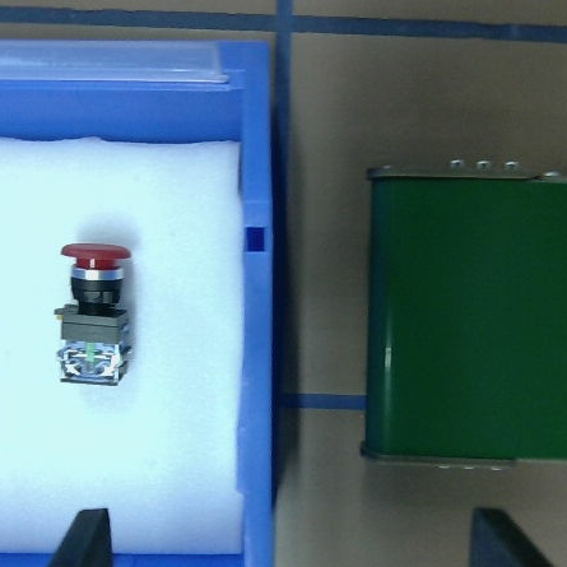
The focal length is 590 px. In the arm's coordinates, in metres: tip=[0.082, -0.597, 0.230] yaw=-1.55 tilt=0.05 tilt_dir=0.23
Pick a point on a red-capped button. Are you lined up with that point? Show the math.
Red-capped button: at (92, 255)
Spot straight below the gripper: (276, 372)
Gap right in the image ≈ -0.099 m
Gap up in the image ≈ 0.077 m
Image right, in the arm's axes = (cos(yaw), sin(yaw)) = (cos(-1.55), sin(-1.55)) = (0.021, -1.000)
Image up, in the arm's axes = (-sin(yaw), cos(yaw)) = (1.000, 0.021)
Move = gap right × image right + gap up × image up = -0.099 × (0.021, -1.000) + 0.077 × (1.000, 0.021) = (0.075, 0.101) m
Target = tip + move = (0.082, -0.597) + (0.075, 0.101) = (0.157, -0.496) m
Length of the move = √(0.075² + 0.101²) = 0.126 m
Lined up (within 0.02 m)? 0.126 ≥ 0.02, so no
